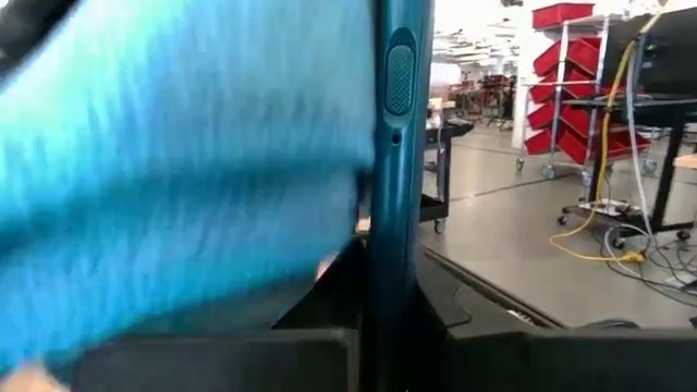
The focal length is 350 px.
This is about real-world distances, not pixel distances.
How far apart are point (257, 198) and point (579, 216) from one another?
10.995 ft

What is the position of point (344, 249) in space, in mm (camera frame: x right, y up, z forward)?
(-1, -14, 92)

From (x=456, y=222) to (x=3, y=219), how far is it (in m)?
3.056

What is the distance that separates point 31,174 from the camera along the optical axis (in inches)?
2.68

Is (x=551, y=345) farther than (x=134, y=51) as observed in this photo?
No

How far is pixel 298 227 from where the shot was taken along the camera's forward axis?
86 millimetres

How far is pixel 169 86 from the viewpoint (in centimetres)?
7.1

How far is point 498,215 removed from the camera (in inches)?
120.93

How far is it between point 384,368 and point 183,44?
0.267 feet

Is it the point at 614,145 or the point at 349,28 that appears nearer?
the point at 349,28

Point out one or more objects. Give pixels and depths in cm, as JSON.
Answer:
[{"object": "tablet", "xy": [394, 163], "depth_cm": 7.5}]

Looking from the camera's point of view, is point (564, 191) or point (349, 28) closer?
point (349, 28)

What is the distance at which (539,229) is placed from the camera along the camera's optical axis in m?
2.744

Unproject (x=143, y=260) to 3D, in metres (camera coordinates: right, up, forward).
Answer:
(-0.047, -0.015, 0.080)

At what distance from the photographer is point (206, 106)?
74mm

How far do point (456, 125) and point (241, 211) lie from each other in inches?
110.43

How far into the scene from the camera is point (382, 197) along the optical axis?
77mm

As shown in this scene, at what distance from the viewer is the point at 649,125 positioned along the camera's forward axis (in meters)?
2.011
